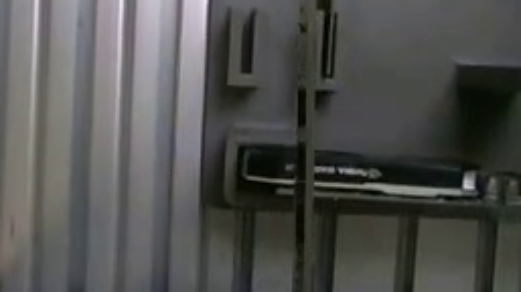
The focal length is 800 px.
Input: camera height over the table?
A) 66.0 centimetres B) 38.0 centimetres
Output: B
